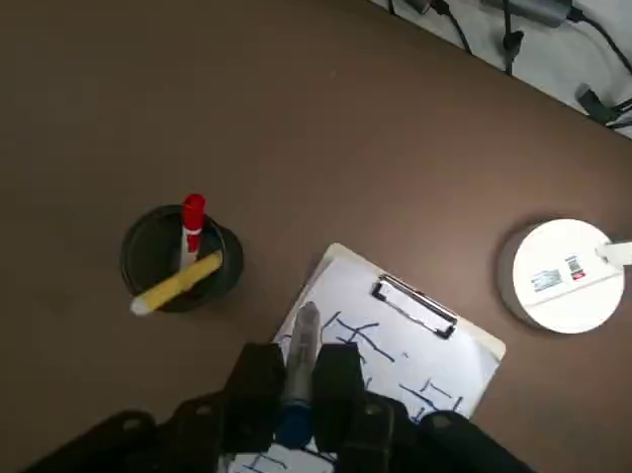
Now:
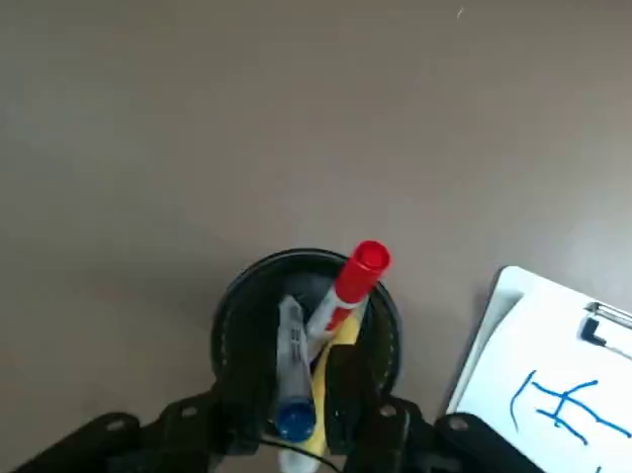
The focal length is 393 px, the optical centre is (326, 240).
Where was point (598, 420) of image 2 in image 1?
[375, 349]
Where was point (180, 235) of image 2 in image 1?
[122, 194]
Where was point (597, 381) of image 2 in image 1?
[378, 324]
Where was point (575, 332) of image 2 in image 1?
[368, 290]
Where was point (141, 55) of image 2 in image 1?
[114, 70]
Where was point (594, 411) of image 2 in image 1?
[373, 343]
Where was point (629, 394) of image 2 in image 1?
[396, 334]
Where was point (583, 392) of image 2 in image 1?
[369, 330]
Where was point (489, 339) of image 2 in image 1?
[312, 286]
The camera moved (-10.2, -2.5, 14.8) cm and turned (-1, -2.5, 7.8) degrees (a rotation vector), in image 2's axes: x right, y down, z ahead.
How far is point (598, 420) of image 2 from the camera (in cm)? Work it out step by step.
In image 1: (375, 349)
Lens distortion: small
Corrected for the turn = (375, 349) rotated by (1, 2.5, -7.8) degrees = (406, 334)
Shift in x = 406 - 598 = -192 px
Pixels from centre = 406 - 326 = 80 px
Depth = (focal length * move right - pixels from centre * move ahead) / shift = (393 * (-10.2) - 80 * 14.8) / (-192) = (-4008.6 - 1184) / (-192) = -5192.6 / (-192) = 27.0 cm
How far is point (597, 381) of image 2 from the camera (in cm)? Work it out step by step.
In image 1: (378, 324)
Lens distortion: small
Corrected for the turn = (378, 324) rotated by (1, 2.5, -7.8) degrees = (406, 308)
Shift in x = 406 - 597 = -191 px
Pixels from centre = 406 - 326 = 80 px
Depth = (focal length * move right - pixels from centre * move ahead) / shift = (393 * (-10.2) - 80 * 14.8) / (-191) = (-4008.6 - 1184) / (-191) = -5192.6 / (-191) = 27.2 cm
